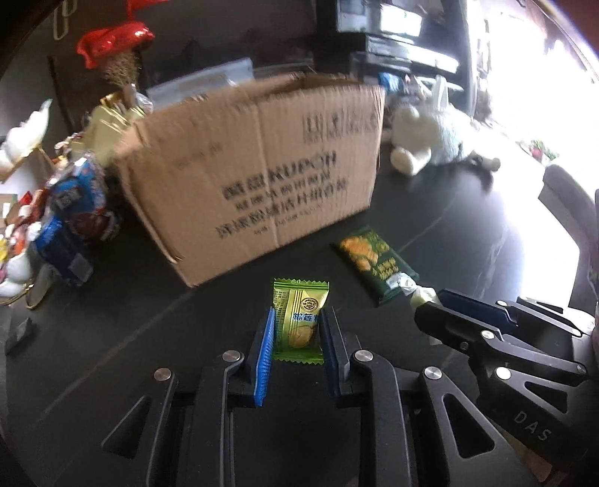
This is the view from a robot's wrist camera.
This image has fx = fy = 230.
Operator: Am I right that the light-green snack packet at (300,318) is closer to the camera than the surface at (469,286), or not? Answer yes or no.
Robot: yes
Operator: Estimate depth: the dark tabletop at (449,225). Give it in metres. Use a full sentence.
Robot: Measured from the camera, the dark tabletop at (449,225) is 0.259 m away.
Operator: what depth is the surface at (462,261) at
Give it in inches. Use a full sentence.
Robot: The z-distance from the camera to the surface at (462,261) is 8.8 in.
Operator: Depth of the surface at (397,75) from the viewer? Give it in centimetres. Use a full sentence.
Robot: The surface at (397,75) has a depth from the camera of 121.9 cm.
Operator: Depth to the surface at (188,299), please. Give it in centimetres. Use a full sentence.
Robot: The surface at (188,299) sits 21.3 cm from the camera.
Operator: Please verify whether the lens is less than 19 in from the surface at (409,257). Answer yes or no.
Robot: yes
